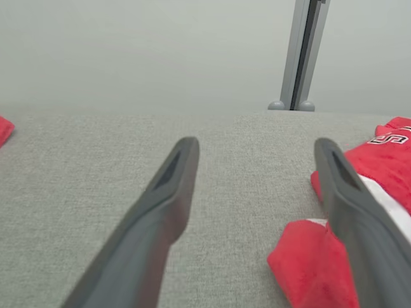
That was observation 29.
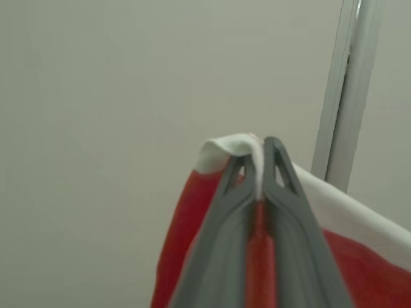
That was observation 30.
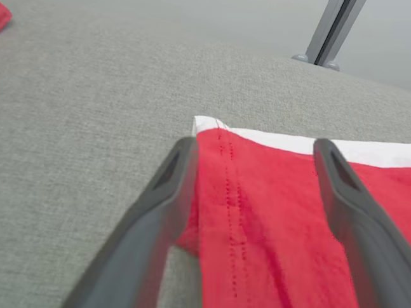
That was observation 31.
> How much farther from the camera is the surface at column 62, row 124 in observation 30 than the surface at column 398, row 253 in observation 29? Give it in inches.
15
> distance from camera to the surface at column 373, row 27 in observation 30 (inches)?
17
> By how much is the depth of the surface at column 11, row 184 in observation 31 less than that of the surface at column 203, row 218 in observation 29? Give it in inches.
3
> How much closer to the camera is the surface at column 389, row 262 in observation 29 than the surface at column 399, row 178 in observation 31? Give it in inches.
6
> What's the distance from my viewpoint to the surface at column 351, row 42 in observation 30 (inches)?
18
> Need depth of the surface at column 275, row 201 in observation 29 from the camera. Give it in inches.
10
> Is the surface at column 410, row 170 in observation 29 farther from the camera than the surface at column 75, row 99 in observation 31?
no
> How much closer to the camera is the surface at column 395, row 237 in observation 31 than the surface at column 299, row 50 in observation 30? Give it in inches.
15
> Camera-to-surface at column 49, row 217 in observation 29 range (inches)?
10
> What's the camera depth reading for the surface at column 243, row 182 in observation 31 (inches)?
7
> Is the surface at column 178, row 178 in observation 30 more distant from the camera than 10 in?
yes
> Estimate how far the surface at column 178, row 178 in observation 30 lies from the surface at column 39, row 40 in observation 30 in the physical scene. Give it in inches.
10
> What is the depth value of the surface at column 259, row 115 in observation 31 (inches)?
10
